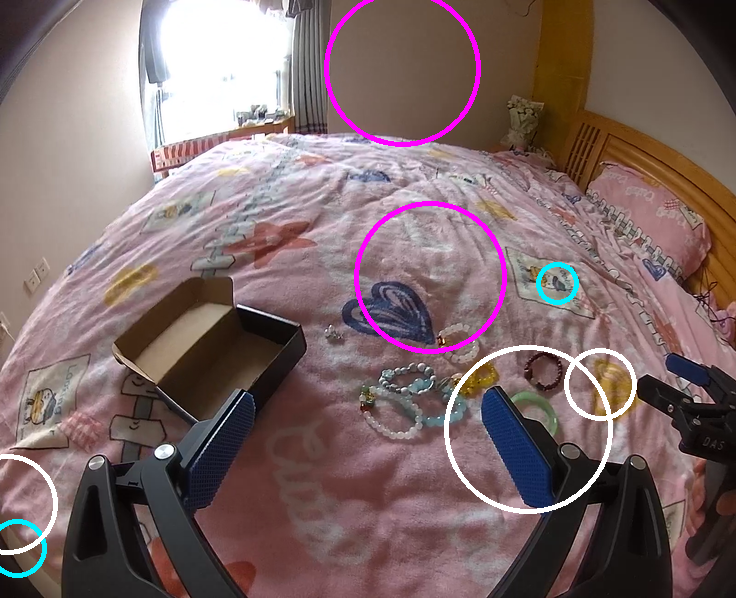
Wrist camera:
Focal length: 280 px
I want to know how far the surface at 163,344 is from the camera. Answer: ~29.1 cm.
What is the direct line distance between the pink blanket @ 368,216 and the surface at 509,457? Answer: ~56.7 cm.
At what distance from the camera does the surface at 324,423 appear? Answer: ~27.2 cm.
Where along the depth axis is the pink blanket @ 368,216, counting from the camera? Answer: ~58.3 cm.
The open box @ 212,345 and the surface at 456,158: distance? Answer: ~118.3 cm.
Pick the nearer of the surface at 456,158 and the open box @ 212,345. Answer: The open box @ 212,345.
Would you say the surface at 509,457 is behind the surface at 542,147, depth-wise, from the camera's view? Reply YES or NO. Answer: NO.
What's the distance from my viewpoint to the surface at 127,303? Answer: ~34.4 cm.
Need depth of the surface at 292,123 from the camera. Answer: ~190.9 cm.
